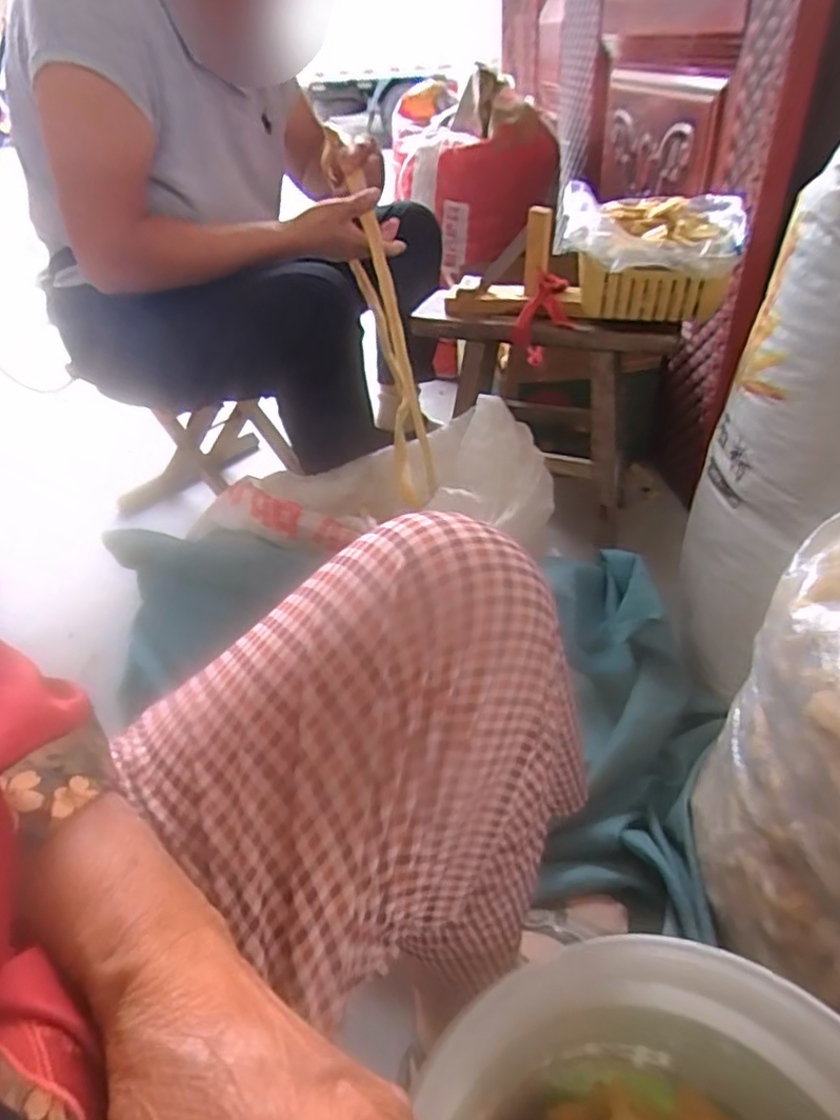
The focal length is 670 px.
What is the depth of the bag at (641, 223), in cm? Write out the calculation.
Edge pixels: (559, 225), (745, 241)
Real span: about 22.3 cm
Apparent span = sqrt((745 - 559)^2 + (241 - 225)^2) = 187 px
Depth = focal length * real span / apparent span = 670 * 22.3 / 187 = 79.9 cm
